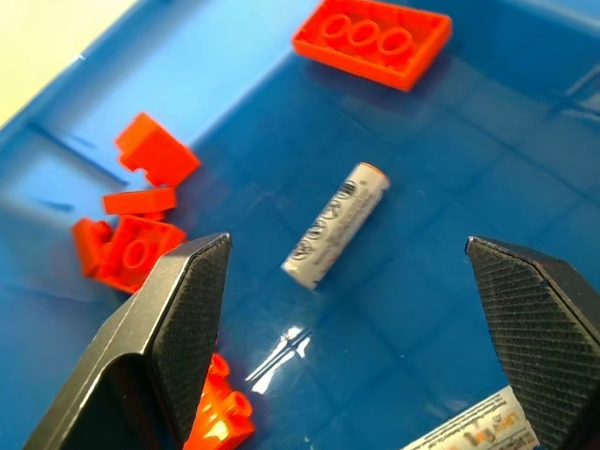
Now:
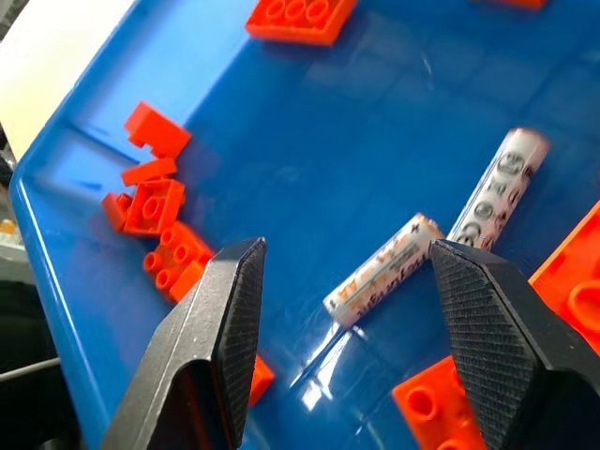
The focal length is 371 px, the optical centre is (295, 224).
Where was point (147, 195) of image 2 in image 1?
[133, 233]
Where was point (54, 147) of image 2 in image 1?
[16, 156]
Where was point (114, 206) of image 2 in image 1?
[88, 238]
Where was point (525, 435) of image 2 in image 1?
on the gripper
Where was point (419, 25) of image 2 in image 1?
[530, 96]
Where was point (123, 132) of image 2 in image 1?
[112, 149]
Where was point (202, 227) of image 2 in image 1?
hidden
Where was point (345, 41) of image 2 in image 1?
[423, 91]
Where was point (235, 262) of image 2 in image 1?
on the gripper
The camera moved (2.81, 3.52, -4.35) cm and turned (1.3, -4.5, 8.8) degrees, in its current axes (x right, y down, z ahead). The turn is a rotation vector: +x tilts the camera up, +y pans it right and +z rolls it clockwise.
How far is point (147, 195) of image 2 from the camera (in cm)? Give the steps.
Same point in image 1: (133, 233)
Lens distortion: small
With the camera's turn undone = (133, 233) rotated by (-1.3, 4.5, -8.8) degrees = (170, 263)
Shift in y = 263 − 195 = 68 px
Pixels from centre = 263 − 224 = 39 px
Depth = (focal length × move down − pixels from centre × move ahead) ÷ shift = (371 × 3.52 − 39 × (-4.35)) ÷ 68 = (1305.92 − (-169.65)) ÷ 68 = 1475.57 ÷ 68 = 21.7 cm
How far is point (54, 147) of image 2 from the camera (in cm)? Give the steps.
Same point in image 1: (16, 156)
Lens distortion: small
With the camera's turn undone = (16, 156) rotated by (-1.3, 4.5, -8.8) degrees = (54, 207)
Shift in y = 207 − 147 = 60 px
Pixels from centre = 207 − 224 = -17 px
Depth = (focal length × move down − pixels from centre × move ahead) ÷ shift = (371 × 3.52 − (-17) × (-4.35)) ÷ 60 = (1305.92 − 73.95) ÷ 60 = 1231.97 ÷ 60 = 20.5 cm
